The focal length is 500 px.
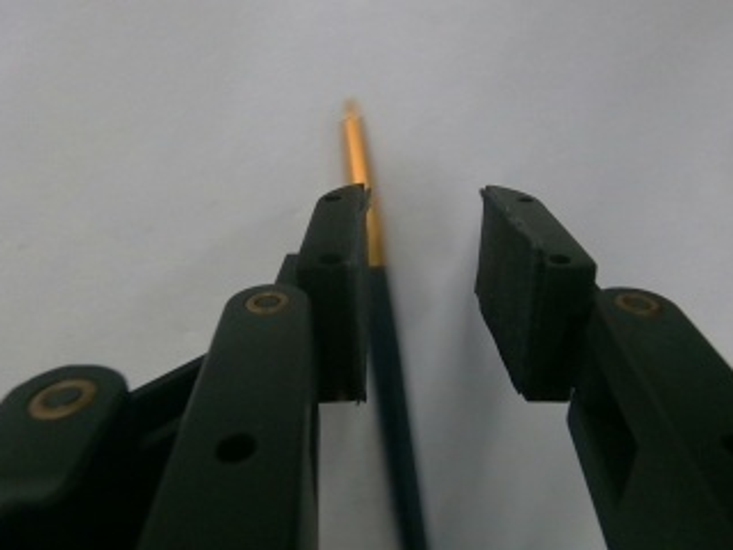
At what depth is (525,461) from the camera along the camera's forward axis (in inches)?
4.62

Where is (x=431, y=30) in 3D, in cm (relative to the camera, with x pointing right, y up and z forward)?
(1.6, 6.1, 12.3)

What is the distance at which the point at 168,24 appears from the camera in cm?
11.9

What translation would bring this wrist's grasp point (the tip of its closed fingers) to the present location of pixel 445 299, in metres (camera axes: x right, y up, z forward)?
(0.008, -0.010, 0.012)

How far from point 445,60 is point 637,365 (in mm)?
91

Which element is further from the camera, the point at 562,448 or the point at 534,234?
the point at 562,448

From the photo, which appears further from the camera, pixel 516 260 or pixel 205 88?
pixel 205 88

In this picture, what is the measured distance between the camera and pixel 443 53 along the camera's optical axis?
12.3cm

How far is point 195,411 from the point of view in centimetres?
6.0

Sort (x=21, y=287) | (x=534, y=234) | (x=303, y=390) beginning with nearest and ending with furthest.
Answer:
(x=303, y=390) < (x=534, y=234) < (x=21, y=287)

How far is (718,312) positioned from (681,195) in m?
0.032

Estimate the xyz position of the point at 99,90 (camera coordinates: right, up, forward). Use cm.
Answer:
(-6.1, 4.2, 11.7)

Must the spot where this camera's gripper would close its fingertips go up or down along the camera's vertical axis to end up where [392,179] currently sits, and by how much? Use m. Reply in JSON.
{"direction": "up", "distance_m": 0.018}

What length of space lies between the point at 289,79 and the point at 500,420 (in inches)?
3.78

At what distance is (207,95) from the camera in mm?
118

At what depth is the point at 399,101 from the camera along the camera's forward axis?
0.398 feet

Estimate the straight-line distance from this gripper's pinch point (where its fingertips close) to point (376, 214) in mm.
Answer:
17

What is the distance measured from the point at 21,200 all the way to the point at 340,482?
0.312 ft

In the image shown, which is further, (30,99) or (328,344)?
(30,99)

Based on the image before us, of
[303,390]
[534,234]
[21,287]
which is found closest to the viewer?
[303,390]

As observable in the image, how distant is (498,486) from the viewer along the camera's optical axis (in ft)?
0.382

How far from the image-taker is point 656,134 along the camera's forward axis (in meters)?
0.127

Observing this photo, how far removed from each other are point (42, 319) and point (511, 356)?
100 millimetres

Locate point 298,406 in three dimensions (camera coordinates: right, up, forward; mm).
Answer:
(-8, -16, 61)

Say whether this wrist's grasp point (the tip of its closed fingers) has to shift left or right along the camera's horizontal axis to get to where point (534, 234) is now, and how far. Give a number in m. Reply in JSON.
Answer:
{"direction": "right", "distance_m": 0.018}

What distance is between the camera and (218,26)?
120 mm
